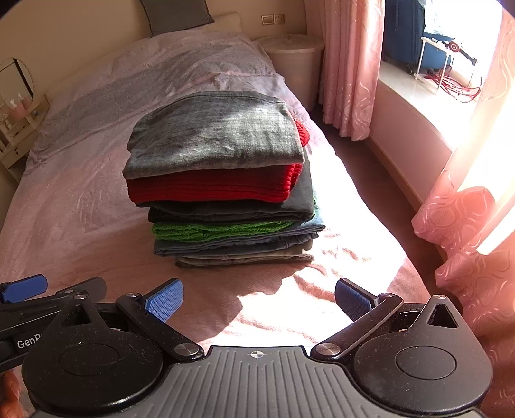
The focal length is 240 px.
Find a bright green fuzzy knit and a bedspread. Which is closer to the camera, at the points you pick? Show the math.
Bright green fuzzy knit: at (192, 232), depth ≈ 40.6 cm
Bedspread: at (74, 225), depth ≈ 56.4 cm
Compare the depths: 40.6 < 56.4
Answer: bright green fuzzy knit
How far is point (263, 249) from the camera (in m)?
0.41
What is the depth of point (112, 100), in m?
0.95
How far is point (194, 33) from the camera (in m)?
1.16
